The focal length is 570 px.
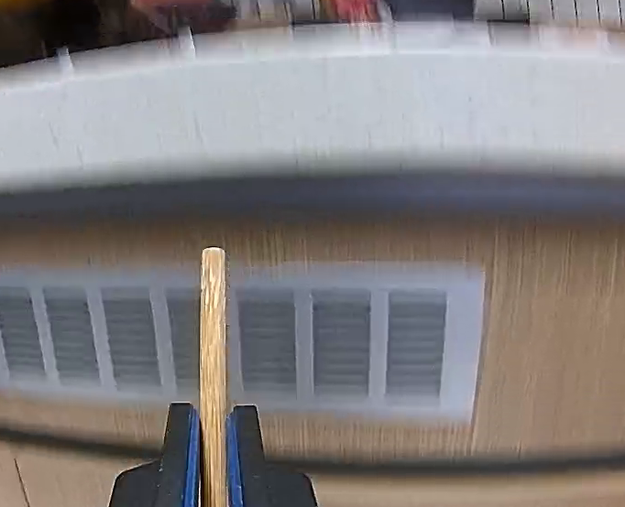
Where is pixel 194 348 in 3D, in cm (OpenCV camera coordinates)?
(-6.1, 5.0, 28.7)

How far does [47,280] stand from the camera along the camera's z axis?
0.286m

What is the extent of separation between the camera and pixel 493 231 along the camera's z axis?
0.850 ft

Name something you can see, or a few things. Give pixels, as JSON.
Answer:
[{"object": "single wooden chopstick", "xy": [213, 385]}]

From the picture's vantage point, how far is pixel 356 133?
230mm

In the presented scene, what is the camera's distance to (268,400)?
28.9cm

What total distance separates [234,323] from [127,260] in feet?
0.210

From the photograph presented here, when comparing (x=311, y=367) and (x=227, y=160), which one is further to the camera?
(x=311, y=367)

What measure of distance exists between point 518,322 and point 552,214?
5.5cm

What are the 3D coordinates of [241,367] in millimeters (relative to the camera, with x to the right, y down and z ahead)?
(-36, 59, 287)

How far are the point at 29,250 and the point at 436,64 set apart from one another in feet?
0.753

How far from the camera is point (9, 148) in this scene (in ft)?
0.803

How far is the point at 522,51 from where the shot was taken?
0.214 meters

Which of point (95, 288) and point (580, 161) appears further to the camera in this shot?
point (95, 288)

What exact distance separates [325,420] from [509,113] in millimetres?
178

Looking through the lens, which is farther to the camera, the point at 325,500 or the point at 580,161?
the point at 325,500

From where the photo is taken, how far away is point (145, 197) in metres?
0.271

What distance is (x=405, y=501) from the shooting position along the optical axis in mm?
299
